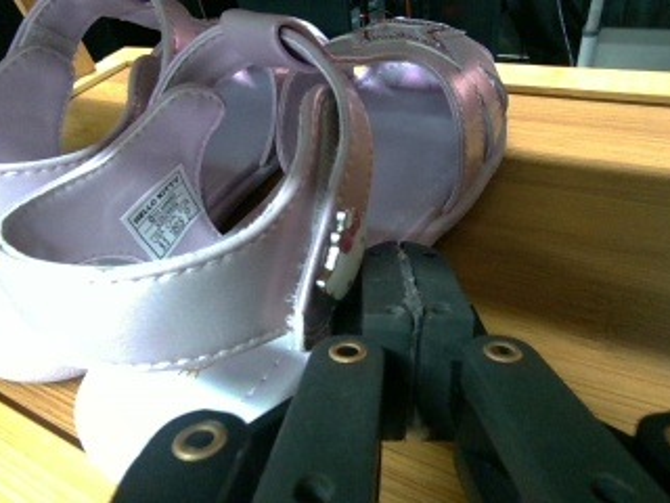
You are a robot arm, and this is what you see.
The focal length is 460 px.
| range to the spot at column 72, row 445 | 4.2 in. |
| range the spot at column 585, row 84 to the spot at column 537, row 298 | 4.6 in. |
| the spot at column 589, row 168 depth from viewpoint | 5.9 in. |
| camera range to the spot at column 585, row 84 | 7.2 in. |
